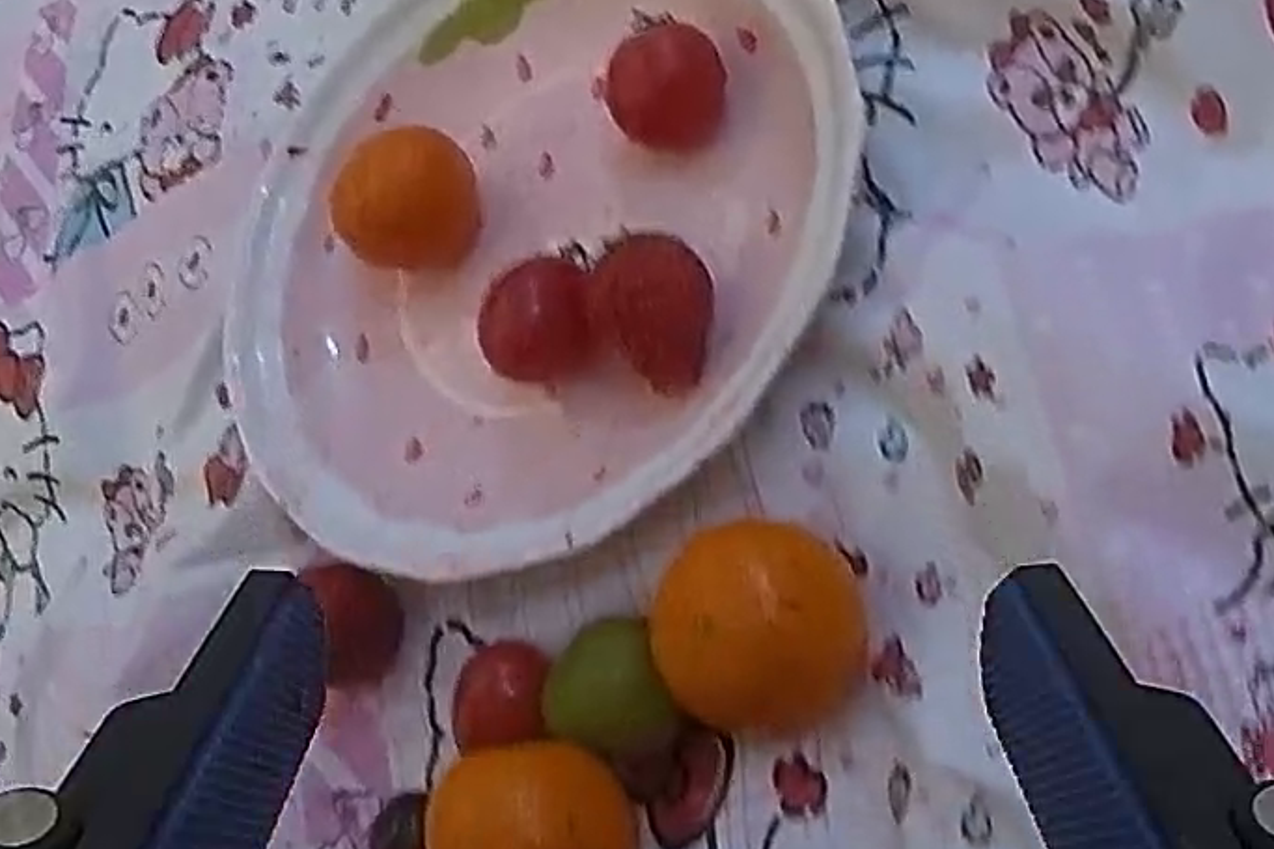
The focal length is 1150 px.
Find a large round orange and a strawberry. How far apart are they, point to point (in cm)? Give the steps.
Large round orange: pixel (756, 618), depth: about 21.0 cm
Strawberry: pixel (642, 290), depth: about 26.7 cm
Offset across the image: about 6.5 cm
Depth offset = 26.7 - 21.0 = 5.7 cm
Total distance = sqrt(offset across the image^2 + depth offset^2) = sqrt(6.5^2 + 5.7^2) = 8.6 cm
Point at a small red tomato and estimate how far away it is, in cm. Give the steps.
Position in the image: (663, 79)
Edges: (665, 19), (665, 150)
Span in pixels = 150 - 19 = 131 px
Actual span: about 3.4 cm
Distance = focal length * actual span / span in pixels = 1150 * 3.4 / 131 = 29.8 cm
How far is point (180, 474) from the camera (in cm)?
34.8
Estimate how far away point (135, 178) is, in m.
0.396
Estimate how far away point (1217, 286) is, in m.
0.205
